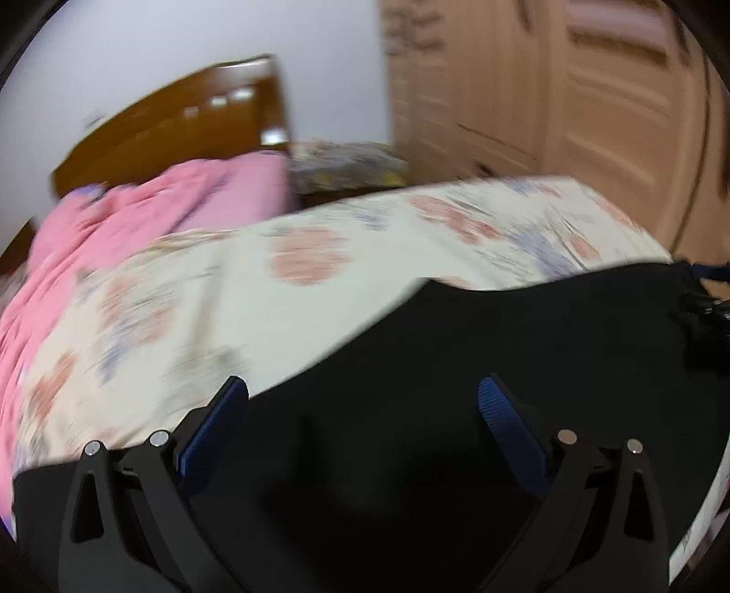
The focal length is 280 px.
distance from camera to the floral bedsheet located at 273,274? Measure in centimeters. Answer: 28.5
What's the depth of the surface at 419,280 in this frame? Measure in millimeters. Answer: 256
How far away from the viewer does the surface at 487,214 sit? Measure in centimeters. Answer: 32.9
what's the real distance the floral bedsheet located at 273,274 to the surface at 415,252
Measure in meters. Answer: 0.150
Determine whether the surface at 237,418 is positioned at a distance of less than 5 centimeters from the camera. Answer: No.
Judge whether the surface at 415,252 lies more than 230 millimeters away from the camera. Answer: Yes.
